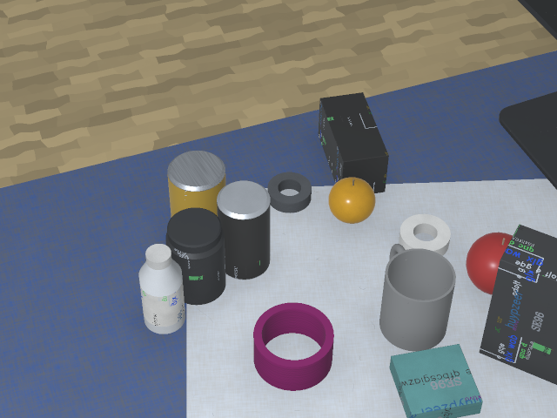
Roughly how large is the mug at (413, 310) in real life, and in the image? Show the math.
True size ≈ 12.4 cm
Edges: (406, 349), (425, 249)
Apparent size = sqrt((425 - 406)^2 + (349 - 249)^2) = 102 px
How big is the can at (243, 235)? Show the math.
True size ≈ 13.1 cm
Edges: (243, 180), (243, 279)
Apparent size = 279 - 180 = 99 px
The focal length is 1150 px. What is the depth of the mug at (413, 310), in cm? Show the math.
Depth = focal length * true size / apparent size = 1150 * 12.4 / 102 = 139.8 cm
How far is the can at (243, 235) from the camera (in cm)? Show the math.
Depth = focal length * true size / apparent size = 1150 * 13.1 / 99 = 152.2 cm
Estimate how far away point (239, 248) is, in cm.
143.4
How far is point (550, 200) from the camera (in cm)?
158.6
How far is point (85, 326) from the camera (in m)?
1.428
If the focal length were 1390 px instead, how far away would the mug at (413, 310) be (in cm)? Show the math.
Depth = focal length * true size / apparent size = 1390 * 12.4 / 102 = 169.0 cm
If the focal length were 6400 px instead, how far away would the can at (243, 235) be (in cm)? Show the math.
Depth = focal length * true size / apparent size = 6400 * 13.1 / 99 = 846.9 cm
